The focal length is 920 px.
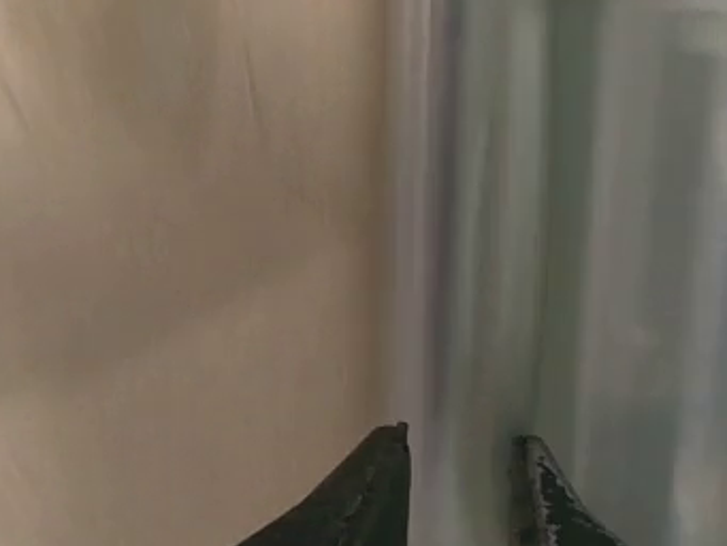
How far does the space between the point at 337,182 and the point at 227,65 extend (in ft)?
0.107

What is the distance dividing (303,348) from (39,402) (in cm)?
5.2

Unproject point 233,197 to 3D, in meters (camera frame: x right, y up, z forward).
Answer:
(-0.025, 0.014, 0.182)

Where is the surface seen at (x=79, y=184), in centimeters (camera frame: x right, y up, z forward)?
(-4.8, 1.5, 16.5)

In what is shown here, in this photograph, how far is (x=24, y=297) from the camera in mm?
165

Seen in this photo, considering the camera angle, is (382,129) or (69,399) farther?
(382,129)

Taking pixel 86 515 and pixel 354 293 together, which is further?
pixel 354 293

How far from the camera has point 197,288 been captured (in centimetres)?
18.2

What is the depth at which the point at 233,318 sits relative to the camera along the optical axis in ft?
0.614

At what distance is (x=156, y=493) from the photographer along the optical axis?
0.187m

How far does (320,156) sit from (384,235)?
2.3 centimetres

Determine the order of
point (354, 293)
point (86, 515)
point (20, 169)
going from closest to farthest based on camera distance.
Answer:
point (20, 169) < point (86, 515) < point (354, 293)

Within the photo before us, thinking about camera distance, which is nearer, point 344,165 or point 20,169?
point 20,169

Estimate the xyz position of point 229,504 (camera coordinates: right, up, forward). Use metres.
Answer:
(-0.028, -0.047, 0.196)

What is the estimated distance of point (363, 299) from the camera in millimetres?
204

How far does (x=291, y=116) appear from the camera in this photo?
184mm

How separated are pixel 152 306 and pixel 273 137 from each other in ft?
0.127

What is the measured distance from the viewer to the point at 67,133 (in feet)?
0.534

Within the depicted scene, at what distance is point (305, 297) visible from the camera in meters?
0.196

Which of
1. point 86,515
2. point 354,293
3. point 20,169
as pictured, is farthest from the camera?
point 354,293

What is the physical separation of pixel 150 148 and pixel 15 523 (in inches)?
2.76

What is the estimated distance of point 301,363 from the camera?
0.199 m
